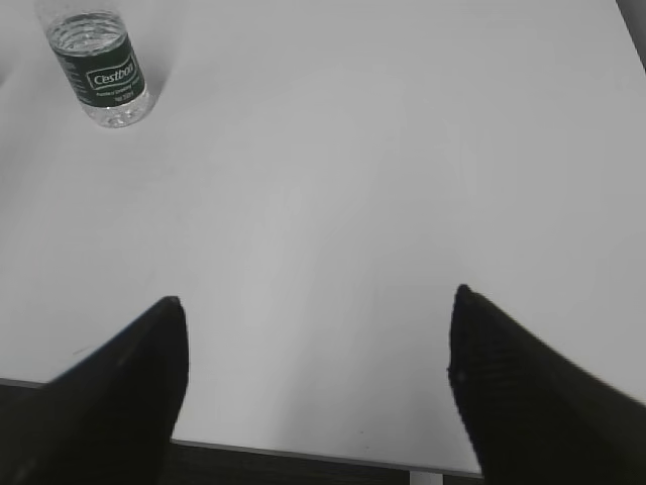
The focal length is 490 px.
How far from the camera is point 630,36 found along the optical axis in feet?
1.794

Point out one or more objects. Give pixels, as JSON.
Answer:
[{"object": "Yibao mineral water", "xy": [102, 65]}]

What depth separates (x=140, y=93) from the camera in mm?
443

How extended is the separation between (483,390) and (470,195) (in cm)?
33.6

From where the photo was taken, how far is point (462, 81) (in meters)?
0.504

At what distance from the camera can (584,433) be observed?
0.067 m

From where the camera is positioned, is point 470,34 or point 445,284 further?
point 470,34

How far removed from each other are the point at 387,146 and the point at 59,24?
27.9cm

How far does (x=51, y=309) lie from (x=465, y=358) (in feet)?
1.116

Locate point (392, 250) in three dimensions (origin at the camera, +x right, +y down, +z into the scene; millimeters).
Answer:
(52, 20, 389)

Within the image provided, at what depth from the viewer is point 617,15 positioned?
567 millimetres

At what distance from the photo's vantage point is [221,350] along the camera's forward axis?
343 millimetres

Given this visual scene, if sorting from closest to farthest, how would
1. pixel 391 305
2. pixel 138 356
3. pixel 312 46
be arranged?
pixel 138 356 → pixel 391 305 → pixel 312 46

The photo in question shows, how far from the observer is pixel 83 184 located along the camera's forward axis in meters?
0.427

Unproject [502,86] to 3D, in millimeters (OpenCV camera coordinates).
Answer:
(177, -138, 498)

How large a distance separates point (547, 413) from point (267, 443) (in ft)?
0.869

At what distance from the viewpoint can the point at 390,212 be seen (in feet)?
1.343

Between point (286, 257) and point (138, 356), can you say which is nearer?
point (138, 356)
